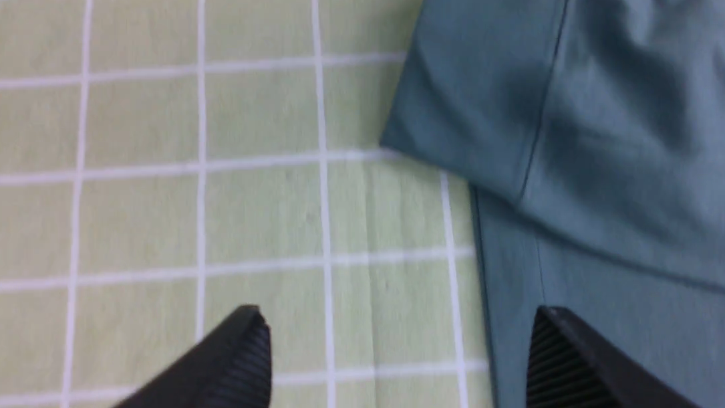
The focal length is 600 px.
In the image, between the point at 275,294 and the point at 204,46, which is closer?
the point at 275,294

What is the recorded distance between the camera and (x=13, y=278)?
228 millimetres

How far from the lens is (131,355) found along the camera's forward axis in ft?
0.719

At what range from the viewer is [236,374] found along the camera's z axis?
96 mm

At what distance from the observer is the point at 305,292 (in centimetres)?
22.2

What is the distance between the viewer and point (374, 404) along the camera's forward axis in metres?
0.211

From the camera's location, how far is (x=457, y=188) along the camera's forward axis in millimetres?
229

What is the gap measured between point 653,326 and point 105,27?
24.2 cm

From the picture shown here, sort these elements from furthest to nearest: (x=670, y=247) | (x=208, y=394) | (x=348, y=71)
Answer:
(x=348, y=71) → (x=670, y=247) → (x=208, y=394)

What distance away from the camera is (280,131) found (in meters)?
0.238

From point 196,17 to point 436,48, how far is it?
100 millimetres

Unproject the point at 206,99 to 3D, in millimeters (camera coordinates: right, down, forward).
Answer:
(-62, -42, 242)

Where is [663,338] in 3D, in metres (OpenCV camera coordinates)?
(0.107, 0.048, 0.211)

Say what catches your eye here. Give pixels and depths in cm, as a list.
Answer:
- cuff [480, 83]: 22.8 cm

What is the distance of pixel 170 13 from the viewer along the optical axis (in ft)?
0.827

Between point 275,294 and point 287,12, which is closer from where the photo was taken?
point 275,294

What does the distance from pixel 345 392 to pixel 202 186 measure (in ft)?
0.306

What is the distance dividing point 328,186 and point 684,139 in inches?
5.30
